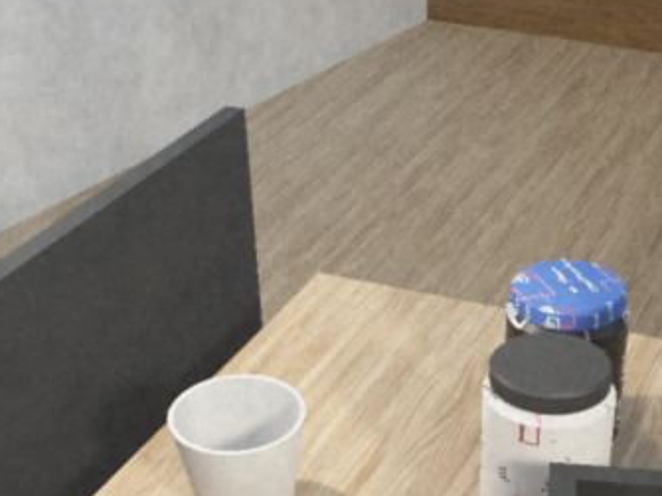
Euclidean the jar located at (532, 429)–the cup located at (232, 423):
22.9 cm
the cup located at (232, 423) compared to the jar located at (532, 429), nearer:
The jar
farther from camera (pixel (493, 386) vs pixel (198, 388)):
Pixel (198, 388)
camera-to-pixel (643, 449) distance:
84.4 cm
